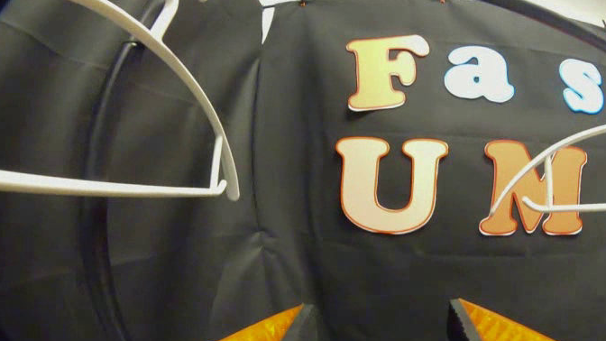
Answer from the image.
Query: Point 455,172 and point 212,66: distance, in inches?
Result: 32.4 inches
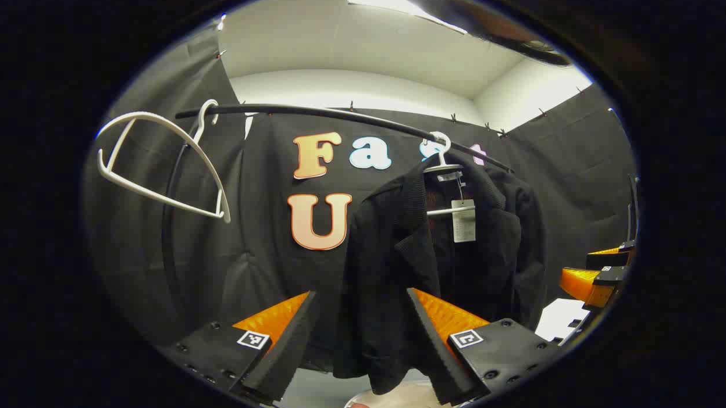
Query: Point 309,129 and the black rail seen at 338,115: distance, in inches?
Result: 34.7 inches
